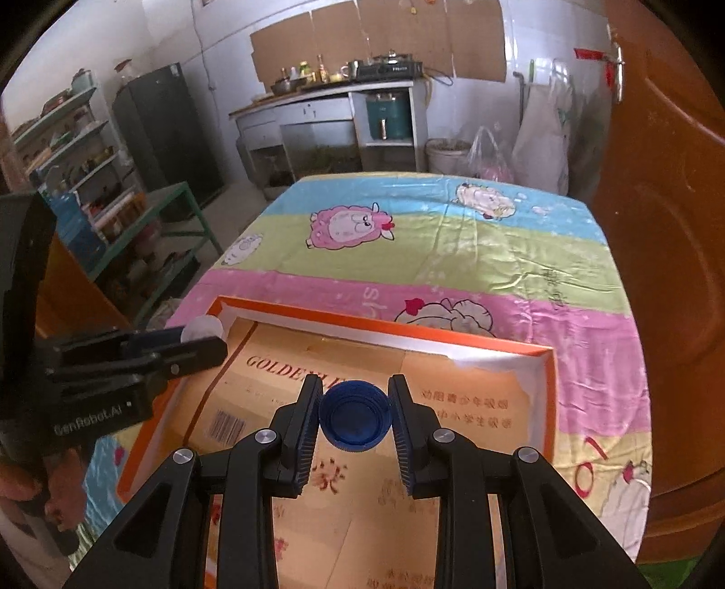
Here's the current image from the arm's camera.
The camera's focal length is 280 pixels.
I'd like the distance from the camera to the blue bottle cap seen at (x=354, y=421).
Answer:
About 11.3cm from the camera.
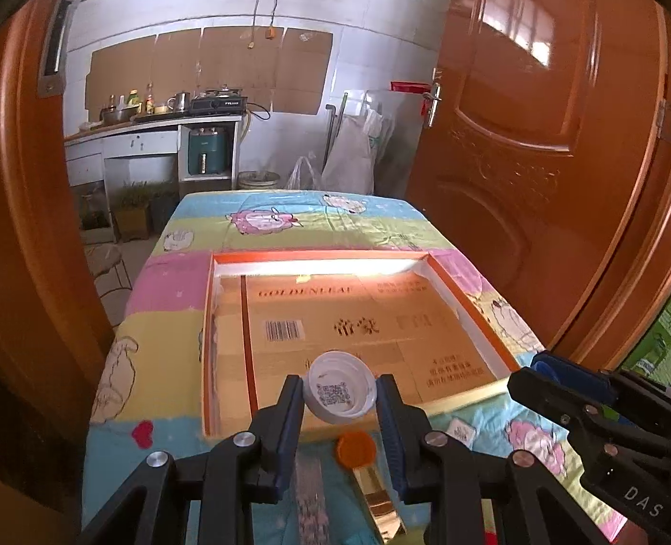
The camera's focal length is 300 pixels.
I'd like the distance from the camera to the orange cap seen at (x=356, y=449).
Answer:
About 18.7cm from the camera.
